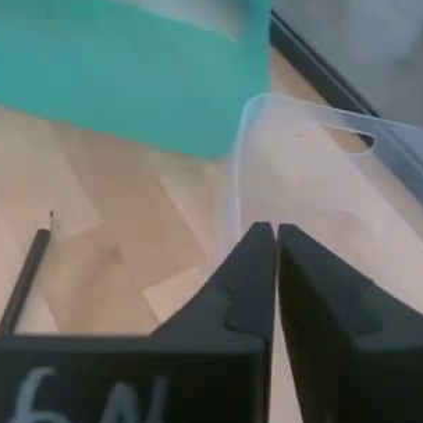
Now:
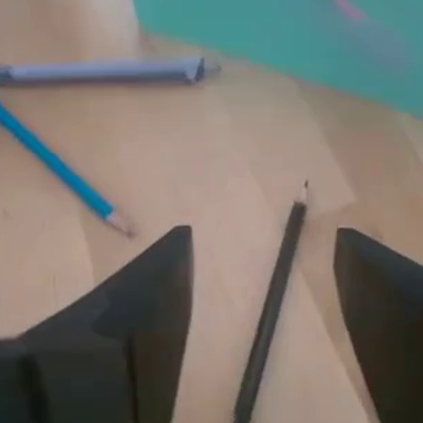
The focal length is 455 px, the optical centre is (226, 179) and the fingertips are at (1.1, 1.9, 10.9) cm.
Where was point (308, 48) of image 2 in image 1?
[55, 92]
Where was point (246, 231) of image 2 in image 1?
out of view
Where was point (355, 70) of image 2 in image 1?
[100, 110]
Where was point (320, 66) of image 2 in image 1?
[70, 108]
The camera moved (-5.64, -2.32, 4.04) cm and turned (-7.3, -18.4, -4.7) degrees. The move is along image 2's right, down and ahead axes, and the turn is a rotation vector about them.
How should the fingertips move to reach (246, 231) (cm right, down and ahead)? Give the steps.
Match in image 1: out of view, so can't triangulate
Depth by eye ≈ 23.0 cm
Right of the camera = (x − centre x) × depth / focal length = (246 − 226) × 23.0 / 455 = 1.0 cm
Down from the camera = (y − centre y) × depth / focal length = (231 − 179) × 23.0 / 455 = 2.6 cm
Offset = (right, down, depth) − fingertips = (1.0, 2.6, 23.0) − (1.1, 1.9, 10.9) = (-0.1, 0.7, 12.1) cm
Between the fingers? no
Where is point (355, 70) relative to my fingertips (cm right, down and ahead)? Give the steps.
Match in image 1: (100, 110)
Lens distortion: small
With the camera's turn undone = (100, 110) rotated by (7.3, 18.4, 4.7) degrees = (256, 48)
Parallax in x = 256 − 355 = -99 px
Pixels from centre = 256 − 226 = 30 px
Depth = (focal length × move right − pixels from centre × move ahead) / parallax = (455 × (-5.64) − 30 × 4.04) / (-99) = (-2566.2 − 121.2) / (-99) = -2687.4 / (-99) = 27.1 cm
Right of the camera = (x − centre x) × depth / focal length = (355 − 226) × 27.1 / 455 = 7.7 cm
Down from the camera = (y − centre y) × depth / focal length = (70 − 179) × 27.1 / 455 = -6.5 cm
Offset = (right, down, depth) − fingertips = (7.7, -6.5, 27.1) − (1.1, 1.9, 10.9) = (6.6, -8.4, 16.2) cm
Between the fingers? no
